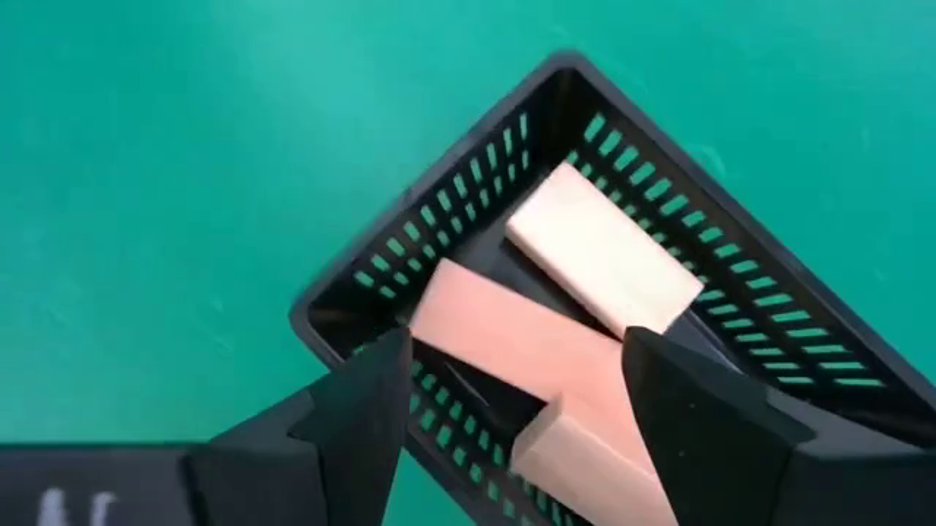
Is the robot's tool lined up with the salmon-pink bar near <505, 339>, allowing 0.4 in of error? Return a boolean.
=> false
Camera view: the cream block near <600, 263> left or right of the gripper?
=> right
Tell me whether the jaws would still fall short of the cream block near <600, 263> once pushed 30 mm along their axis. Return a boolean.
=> true
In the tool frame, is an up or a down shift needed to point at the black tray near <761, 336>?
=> down
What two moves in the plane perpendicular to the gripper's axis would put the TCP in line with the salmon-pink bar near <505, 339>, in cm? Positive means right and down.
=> (0.2, 2.4)
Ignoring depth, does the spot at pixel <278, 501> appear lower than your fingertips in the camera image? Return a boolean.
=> true
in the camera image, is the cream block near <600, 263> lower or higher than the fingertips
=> higher
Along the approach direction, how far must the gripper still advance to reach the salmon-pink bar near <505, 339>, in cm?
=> 4.6
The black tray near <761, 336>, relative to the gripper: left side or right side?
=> right
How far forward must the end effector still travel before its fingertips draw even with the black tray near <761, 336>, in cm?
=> 4.4
